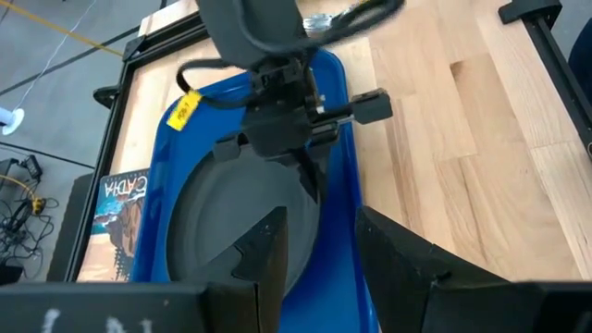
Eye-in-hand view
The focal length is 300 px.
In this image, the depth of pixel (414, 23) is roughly forty-four centimetres.
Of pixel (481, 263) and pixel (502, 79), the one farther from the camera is pixel (502, 79).
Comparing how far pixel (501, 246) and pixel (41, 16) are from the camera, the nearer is pixel (501, 246).
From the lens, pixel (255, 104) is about twenty-six centimetres away.
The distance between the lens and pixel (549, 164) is thirty centimetres.
